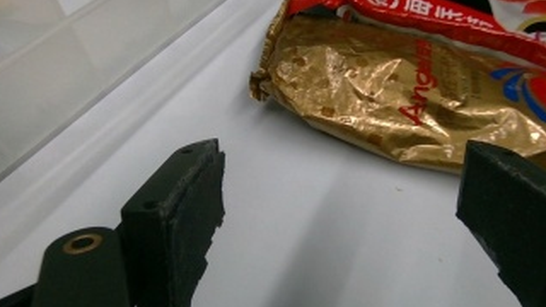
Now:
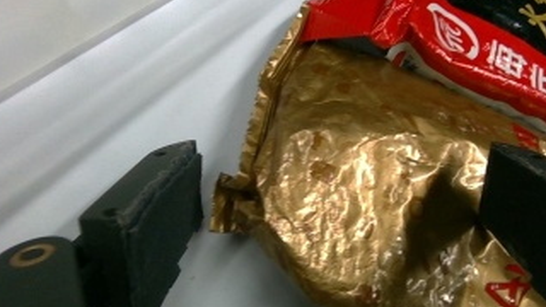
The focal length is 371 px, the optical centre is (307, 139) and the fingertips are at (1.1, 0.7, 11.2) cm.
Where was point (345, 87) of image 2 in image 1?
[311, 31]
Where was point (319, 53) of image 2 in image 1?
[298, 19]
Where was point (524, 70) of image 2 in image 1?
[431, 10]
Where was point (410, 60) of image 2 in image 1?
[354, 15]
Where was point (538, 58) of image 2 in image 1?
[441, 2]
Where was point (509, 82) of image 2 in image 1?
[419, 18]
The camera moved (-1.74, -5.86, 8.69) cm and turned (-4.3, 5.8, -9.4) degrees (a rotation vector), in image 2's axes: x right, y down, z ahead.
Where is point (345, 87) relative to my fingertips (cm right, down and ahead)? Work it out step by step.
Same point in image 1: (311, 31)
Lens distortion: small
Without the rotation = (311, 31) rotated by (4.3, -5.8, 9.4) degrees = (294, -1)
Parallax in y = -1 - 87 = -88 px
Pixels from centre = -1 - 139 = -140 px
Depth = (focal length * move down - pixels from centre * move ahead) / parallax = (371 * (-5.86) - (-140) * 8.69) / (-88) = (-2174.06 - (-1216.6)) / (-88) = -957.46 / (-88) = 10.9 cm
Right of the camera = (x - centre x) * depth / focal length = (345 - 307) * 10.9 / 371 = 1.1 cm
Down from the camera = (y - centre y) * depth / focal length = (87 - 139) * 10.9 / 371 = -1.5 cm
From the fingertips = (right, down, depth) - fingertips = (1.1, -1.5, 10.9) - (1.1, 0.7, 11.2) = (0.0, -2.2, -0.3) cm
Between the fingers? no
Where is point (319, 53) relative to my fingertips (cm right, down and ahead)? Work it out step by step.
Same point in image 1: (298, 19)
Lens distortion: small
Without the rotation = (298, 19) rotated by (4.3, -5.8, 9.4) degrees = (282, -16)
Parallax in y = -16 - 53 = -69 px
Pixels from centre = -16 - 139 = -155 px
Depth = (focal length * move down - pixels from centre * move ahead) / parallax = (371 * (-5.86) - (-155) * 8.69) / (-69) = (-2174.06 - (-1346.95)) / (-69) = -827.11 / (-69) = 12.0 cm
Right of the camera = (x - centre x) * depth / focal length = (319 - 307) * 12.0 / 371 = 0.4 cm
Down from the camera = (y - centre y) * depth / focal length = (53 - 139) * 12.0 / 371 = -2.8 cm
From the fingertips = (right, down, depth) - fingertips = (0.4, -2.8, 12.0) - (1.1, 0.7, 11.2) = (-0.7, -3.5, 0.8) cm
Between the fingers? no
